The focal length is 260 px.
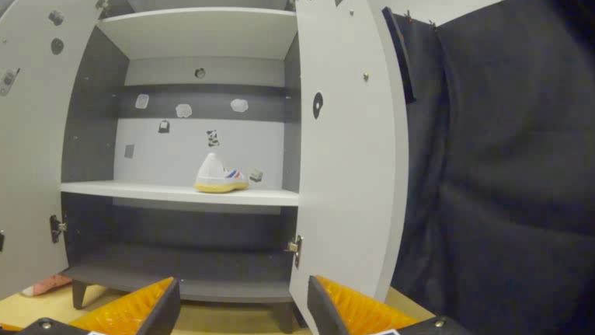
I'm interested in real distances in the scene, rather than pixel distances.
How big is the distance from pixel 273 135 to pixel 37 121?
1.901 ft

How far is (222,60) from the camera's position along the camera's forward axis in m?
0.663

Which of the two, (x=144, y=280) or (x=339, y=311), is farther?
(x=144, y=280)

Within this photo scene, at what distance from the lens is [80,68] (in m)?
0.340

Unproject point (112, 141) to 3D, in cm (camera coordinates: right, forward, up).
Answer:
(-51.3, 55.8, 9.1)

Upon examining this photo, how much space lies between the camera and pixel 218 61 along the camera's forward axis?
2.166 feet

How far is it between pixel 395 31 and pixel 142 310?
0.343 meters

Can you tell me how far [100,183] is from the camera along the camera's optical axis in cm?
42.4

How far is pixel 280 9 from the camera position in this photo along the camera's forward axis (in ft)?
2.063

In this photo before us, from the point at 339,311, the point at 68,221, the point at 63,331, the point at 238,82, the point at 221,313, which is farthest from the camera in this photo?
the point at 238,82

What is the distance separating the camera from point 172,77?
626 mm

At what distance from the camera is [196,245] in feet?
1.928

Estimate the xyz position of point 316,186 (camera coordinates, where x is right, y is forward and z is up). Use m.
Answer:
(0.027, 0.344, -0.030)

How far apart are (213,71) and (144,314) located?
28.45 inches

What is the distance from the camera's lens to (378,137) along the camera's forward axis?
0.680 feet

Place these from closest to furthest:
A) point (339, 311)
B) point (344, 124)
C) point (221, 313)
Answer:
point (339, 311) → point (344, 124) → point (221, 313)

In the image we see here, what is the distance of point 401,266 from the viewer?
1.027 meters

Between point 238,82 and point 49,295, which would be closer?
point 49,295

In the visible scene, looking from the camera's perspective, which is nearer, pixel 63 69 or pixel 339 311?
pixel 339 311

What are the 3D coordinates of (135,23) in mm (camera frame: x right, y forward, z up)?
(-356, 408, 406)

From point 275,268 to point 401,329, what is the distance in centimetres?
46.6

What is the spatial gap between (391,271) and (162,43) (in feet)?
2.441

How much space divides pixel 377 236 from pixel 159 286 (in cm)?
16.8
